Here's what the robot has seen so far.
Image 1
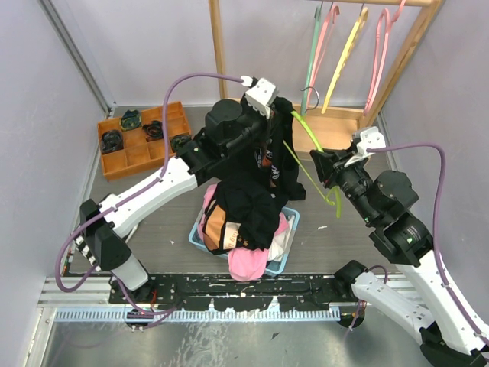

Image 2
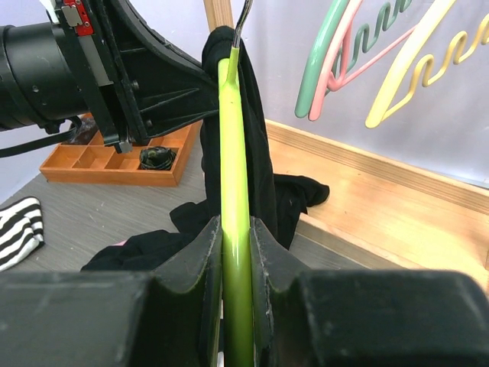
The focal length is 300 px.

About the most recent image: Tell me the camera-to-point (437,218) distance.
0.578 m
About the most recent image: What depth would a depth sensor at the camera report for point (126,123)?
0.206 m
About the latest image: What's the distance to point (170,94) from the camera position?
0.209 m
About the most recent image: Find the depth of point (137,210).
0.669 m
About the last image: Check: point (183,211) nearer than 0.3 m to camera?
no
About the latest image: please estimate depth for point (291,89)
0.711 m
